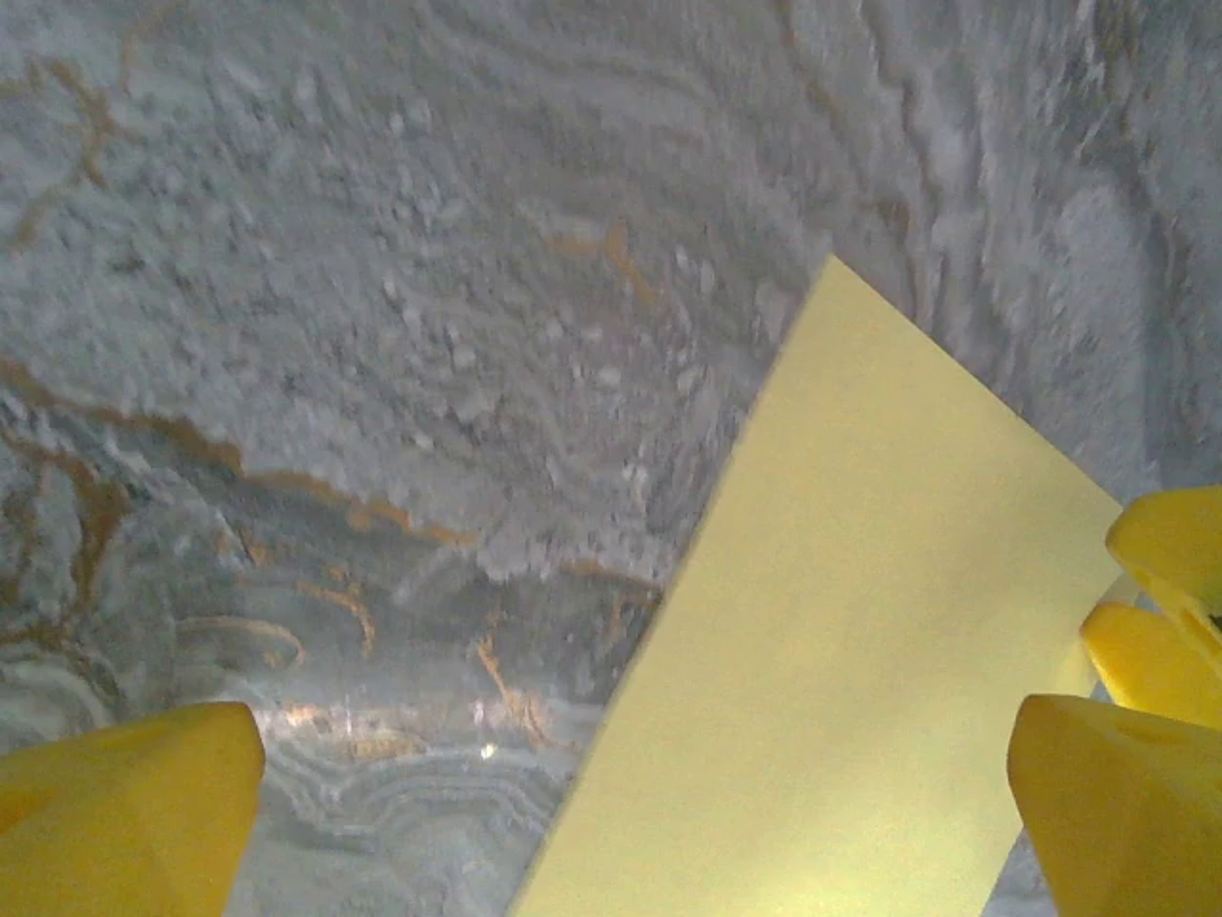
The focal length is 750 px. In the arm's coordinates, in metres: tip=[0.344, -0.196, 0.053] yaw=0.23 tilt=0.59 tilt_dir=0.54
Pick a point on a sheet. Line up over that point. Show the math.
Sheet: pixel (858, 650)
Where the gripper would land: (509, 621)
Offset right in the image ≈ 0.087 m
Offset up in the image ≈ -0.033 m
Image right, in the arm's axes = (cos(yaw), sin(yaw)) = (cos(0.23), sin(0.23)) = (0.974, 0.228)
Image up, in the arm's axes = (-sin(yaw), cos(yaw)) = (-0.228, 0.974)
Move = offset right * image right + offset up * image up = 0.087 * (0.974, 0.228) + (-0.033) * (-0.228, 0.974) = (0.092, -0.012) m
Goal = tip + move = (0.344, -0.196) + (0.092, -0.012) = (0.436, -0.208) m
Length of the move = sqrt(0.092^2 + (-0.012)^2) = 0.093 m
Lined up before moving (within 0.02 m)? 0.093 >= 0.02, so no
